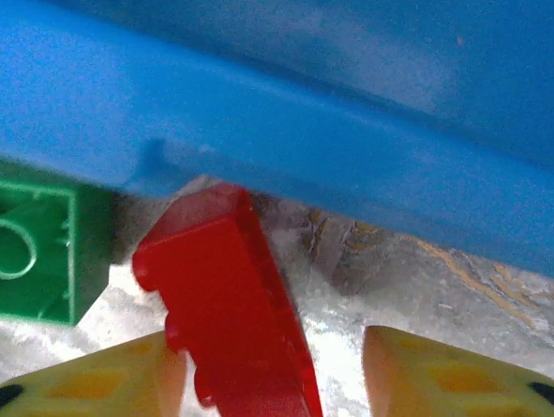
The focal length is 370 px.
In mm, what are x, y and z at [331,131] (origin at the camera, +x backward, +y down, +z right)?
(-39, -8, 6)

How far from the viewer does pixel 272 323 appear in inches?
3.06

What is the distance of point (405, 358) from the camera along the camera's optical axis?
7.2 cm

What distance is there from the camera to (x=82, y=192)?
74 mm

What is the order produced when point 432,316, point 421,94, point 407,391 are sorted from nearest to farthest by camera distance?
point 407,391, point 421,94, point 432,316

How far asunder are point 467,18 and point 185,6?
6.4 cm

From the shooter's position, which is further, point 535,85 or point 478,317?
point 478,317

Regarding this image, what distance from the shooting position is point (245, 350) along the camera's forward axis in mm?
80

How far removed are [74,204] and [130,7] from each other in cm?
4.5

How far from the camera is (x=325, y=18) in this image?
0.270ft

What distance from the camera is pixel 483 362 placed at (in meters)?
0.071

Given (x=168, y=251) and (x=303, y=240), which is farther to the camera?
(x=303, y=240)

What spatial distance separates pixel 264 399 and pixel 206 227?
4.5 centimetres

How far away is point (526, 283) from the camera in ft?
0.352

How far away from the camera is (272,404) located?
0.086 meters

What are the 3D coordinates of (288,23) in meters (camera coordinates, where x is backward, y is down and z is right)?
(-0.082, -0.042, 0.003)

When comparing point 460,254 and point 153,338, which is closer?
point 153,338

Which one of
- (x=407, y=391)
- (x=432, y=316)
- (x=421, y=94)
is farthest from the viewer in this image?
(x=432, y=316)

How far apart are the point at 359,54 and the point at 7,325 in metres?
0.122

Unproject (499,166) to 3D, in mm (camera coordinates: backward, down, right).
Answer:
(-42, -5, 25)

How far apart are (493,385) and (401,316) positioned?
44mm

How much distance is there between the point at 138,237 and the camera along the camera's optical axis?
98 millimetres
